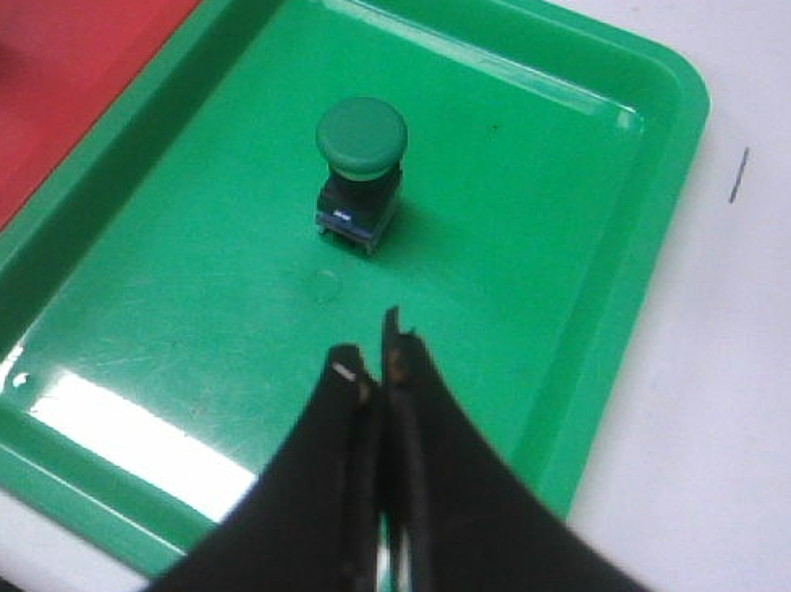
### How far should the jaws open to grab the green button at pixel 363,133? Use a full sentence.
A gripper closing on the green button at pixel 363,133 needs an opening of about 3.8 centimeters.

